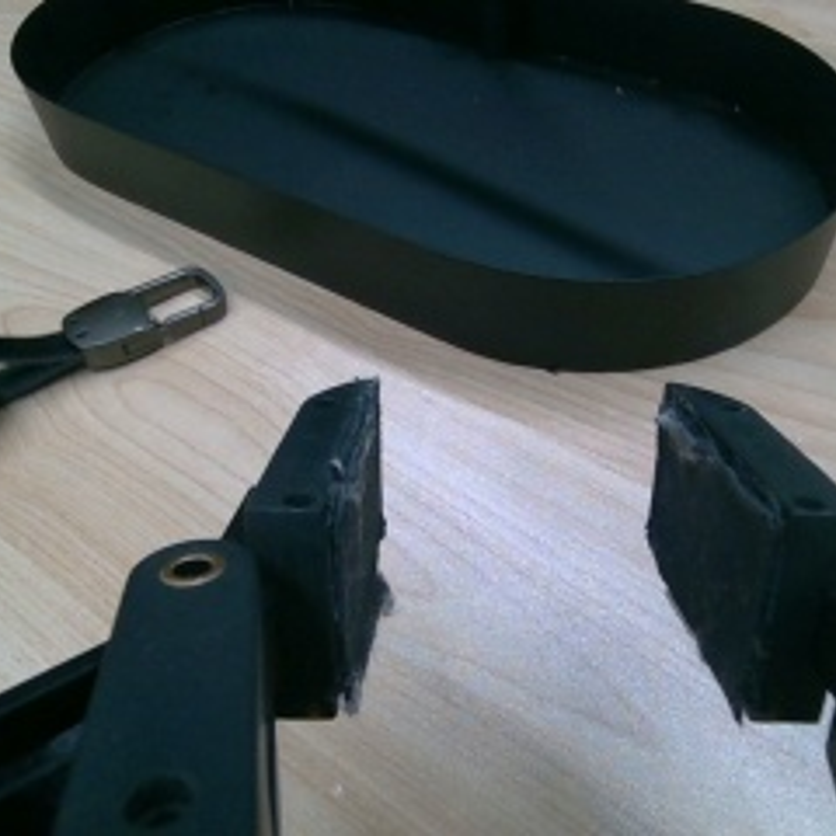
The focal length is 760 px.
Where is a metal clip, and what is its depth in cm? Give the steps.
Position in the image: (113, 329)
Edge pixels: (73, 346), (222, 287)
Size in pixels = √((222 − 73)² + (346 − 287)²) = 160 px
Actual size ≈ 4.2 cm
Distance = focal length × actual size ÷ size in pixels = 760 × 4.2 ÷ 160 = 19.9 cm
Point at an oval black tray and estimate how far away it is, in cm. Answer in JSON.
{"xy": [555, 172], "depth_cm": 24.7}
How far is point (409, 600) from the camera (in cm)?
15.4
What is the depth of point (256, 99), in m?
0.286
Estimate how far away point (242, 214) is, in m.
0.216
